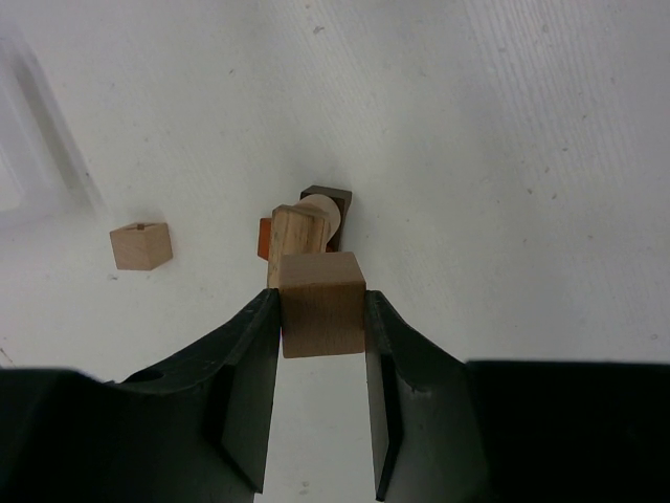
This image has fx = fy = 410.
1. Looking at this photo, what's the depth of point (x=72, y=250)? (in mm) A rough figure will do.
346
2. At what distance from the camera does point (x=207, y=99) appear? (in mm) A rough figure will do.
290
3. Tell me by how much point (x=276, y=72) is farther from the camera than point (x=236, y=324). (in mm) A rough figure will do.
164
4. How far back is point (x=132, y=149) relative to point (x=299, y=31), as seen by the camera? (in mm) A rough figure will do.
44
